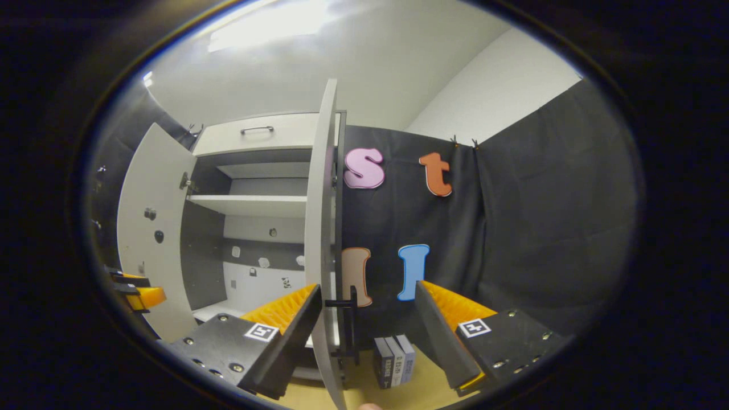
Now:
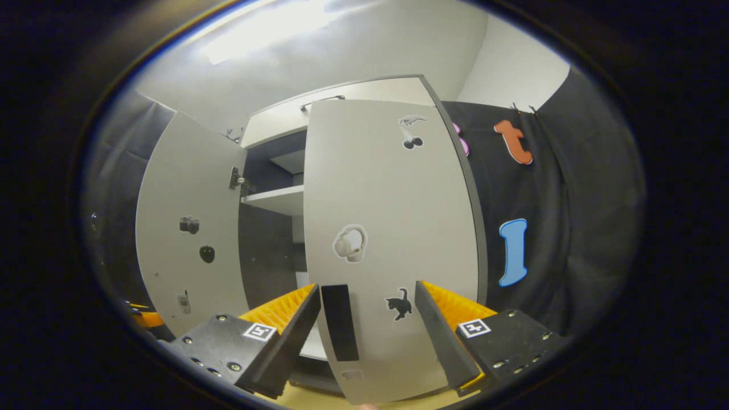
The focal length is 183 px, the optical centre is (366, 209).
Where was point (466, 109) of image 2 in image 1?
[398, 138]
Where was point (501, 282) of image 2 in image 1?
[399, 297]
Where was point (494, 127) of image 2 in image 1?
[419, 159]
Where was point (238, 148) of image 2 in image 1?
[190, 156]
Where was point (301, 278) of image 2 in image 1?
[228, 268]
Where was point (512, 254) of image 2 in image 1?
[410, 274]
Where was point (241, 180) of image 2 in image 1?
[189, 182]
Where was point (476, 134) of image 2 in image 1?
[398, 164]
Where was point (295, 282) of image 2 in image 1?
[222, 270]
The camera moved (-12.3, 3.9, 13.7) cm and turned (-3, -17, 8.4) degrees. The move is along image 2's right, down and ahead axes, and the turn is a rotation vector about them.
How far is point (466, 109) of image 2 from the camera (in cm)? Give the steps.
In image 1: (398, 138)
Lens distortion: too large to triangulate
Depth by eye ≈ 68.5 cm
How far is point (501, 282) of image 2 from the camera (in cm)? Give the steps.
In image 1: (399, 297)
Lens distortion: too large to triangulate
Depth by eye ≈ 53.1 cm
